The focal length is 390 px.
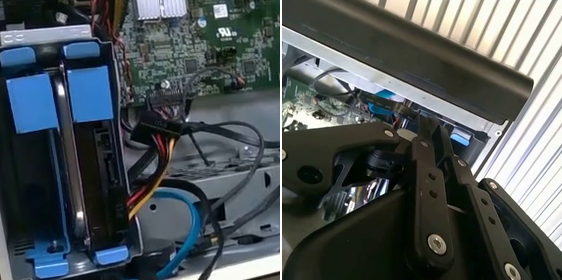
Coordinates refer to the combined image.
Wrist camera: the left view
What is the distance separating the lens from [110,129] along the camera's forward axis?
0.20m

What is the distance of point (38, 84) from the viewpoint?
18.6 centimetres

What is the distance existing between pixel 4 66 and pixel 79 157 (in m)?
0.06

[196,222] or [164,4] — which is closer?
[196,222]

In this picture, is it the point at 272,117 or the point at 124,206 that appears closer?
the point at 124,206

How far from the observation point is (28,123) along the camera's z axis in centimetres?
18.3

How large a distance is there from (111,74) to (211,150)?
199 millimetres

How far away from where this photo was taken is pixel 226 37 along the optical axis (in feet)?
1.21

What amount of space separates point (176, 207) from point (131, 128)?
0.322ft

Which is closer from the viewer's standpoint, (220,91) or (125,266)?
(125,266)

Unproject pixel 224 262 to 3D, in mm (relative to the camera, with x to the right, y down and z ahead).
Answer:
(45, 65, 206)

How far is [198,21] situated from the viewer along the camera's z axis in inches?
14.04

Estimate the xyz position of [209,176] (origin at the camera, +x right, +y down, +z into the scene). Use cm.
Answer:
(5.1, 2.7, 28.9)

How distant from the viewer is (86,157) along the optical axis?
0.20 meters

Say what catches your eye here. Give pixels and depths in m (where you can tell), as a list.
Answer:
- disk (92,167): 0.197 m
- drive cage (50,157)
- motherboard (258,5): 0.380 m

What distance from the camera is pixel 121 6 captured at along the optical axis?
0.895ft

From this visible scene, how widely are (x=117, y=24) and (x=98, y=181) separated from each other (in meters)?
0.13

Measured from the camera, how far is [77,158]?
0.641 feet
